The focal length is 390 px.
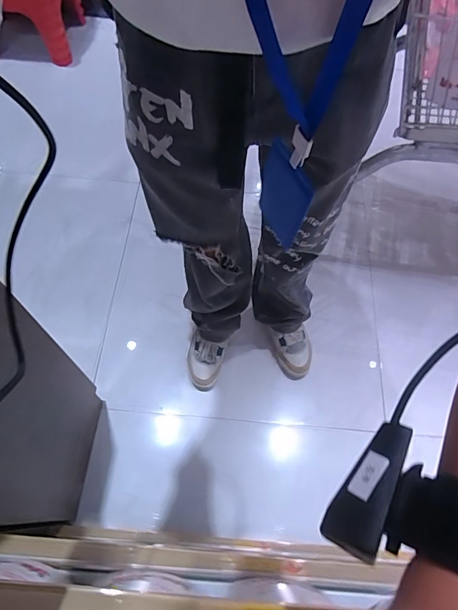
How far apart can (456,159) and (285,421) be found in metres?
0.751

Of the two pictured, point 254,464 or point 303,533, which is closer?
point 303,533

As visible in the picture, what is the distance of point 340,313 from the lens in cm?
118.9

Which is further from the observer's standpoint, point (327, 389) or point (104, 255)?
point (104, 255)

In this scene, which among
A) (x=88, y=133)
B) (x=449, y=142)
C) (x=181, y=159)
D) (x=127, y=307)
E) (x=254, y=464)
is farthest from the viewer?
(x=88, y=133)

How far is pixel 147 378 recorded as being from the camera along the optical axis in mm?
1098

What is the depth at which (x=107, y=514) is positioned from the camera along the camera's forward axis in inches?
35.16

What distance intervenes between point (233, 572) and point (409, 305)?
38.50 inches

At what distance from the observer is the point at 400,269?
126.6 centimetres

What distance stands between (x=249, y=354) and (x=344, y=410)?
30.4cm

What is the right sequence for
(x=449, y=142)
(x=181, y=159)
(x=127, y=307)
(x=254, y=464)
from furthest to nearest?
(x=127, y=307) > (x=254, y=464) > (x=449, y=142) > (x=181, y=159)

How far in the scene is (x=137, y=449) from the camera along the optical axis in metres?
0.993

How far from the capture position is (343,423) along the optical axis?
1047 mm

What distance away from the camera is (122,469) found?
96.0cm

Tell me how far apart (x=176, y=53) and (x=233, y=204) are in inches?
10.81

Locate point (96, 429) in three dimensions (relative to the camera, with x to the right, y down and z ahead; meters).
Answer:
(-0.345, 0.328, 1.002)

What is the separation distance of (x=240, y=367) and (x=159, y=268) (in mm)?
427

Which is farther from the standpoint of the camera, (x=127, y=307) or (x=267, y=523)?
(x=127, y=307)

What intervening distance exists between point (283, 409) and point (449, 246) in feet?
2.566

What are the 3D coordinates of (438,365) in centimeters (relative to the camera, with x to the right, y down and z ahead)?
(59.4, 17.2, 109.9)

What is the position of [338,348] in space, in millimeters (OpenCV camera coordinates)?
(322, 130, 1142)

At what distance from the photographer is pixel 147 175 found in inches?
23.92

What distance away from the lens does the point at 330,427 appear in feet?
3.437
